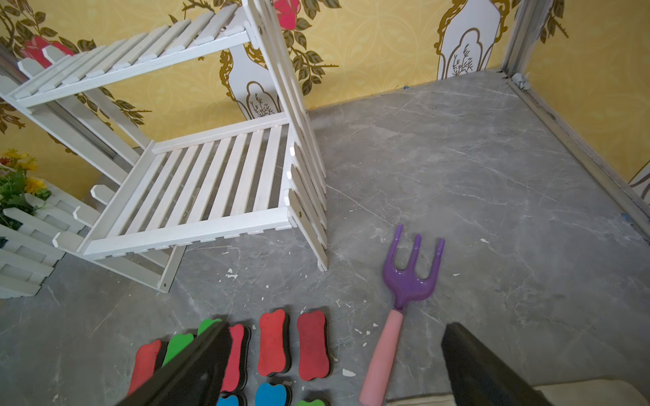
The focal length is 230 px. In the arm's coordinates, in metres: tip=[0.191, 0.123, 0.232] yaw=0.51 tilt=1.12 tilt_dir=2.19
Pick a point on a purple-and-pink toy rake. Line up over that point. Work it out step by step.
Purple-and-pink toy rake: at (409, 281)
Going straight down, the gripper lands at: (371, 370)
Offset right in the image ≈ 0.060 m
Offset up in the image ≈ 0.095 m
Image right, in the arm's axes = (cos(yaw), sin(yaw)) = (cos(0.51), sin(0.51)) = (0.873, 0.488)
Image up, in the arm's axes = (-sin(yaw), cos(yaw)) = (-0.488, 0.873)
Move = offset right × image right + offset up × image up = 0.060 × (0.873, 0.488) + 0.095 × (-0.488, 0.873) = (0.006, 0.112) m
Target = tip + move = (0.191, 0.123) + (0.006, 0.112) = (0.197, 0.235) m
Distance to move = √(0.006² + 0.112²) = 0.112 m
Lined up before the move (within 0.02 m)? 0.112 ≥ 0.02, so no
